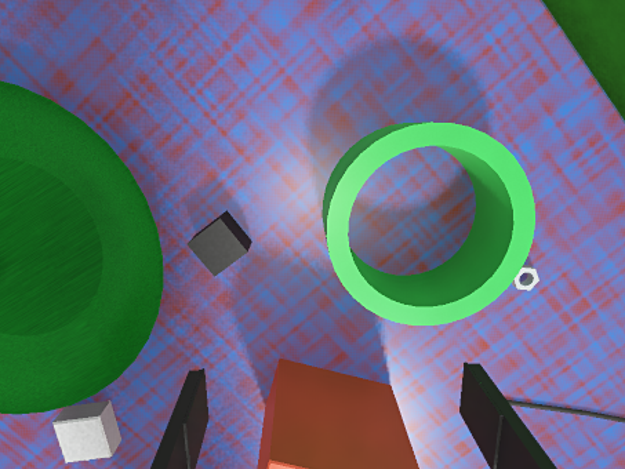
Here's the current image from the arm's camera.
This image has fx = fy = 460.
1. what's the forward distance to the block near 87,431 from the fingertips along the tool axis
12.6 cm
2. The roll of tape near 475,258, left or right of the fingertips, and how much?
right: 8.4 cm
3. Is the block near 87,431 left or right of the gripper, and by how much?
left: 13.4 cm
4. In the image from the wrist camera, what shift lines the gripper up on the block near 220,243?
left: 4.9 cm, then up: 0.7 cm
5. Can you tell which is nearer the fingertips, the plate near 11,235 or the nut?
the nut
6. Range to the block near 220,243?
24.1 cm
